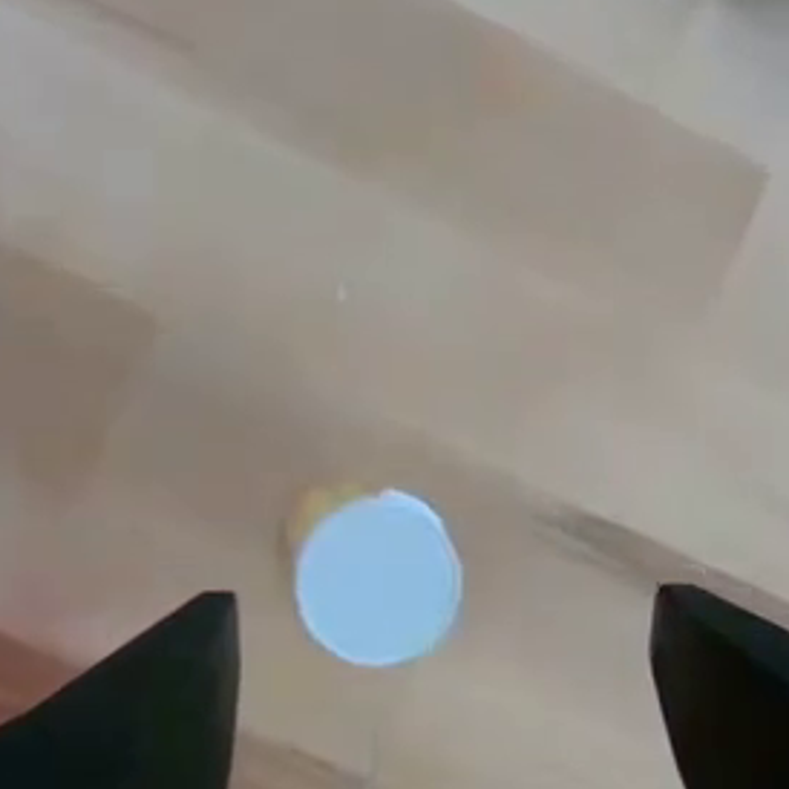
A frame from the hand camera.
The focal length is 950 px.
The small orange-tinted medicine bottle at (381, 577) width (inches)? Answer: 1.0 in
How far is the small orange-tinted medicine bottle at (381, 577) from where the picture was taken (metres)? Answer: 0.145 m
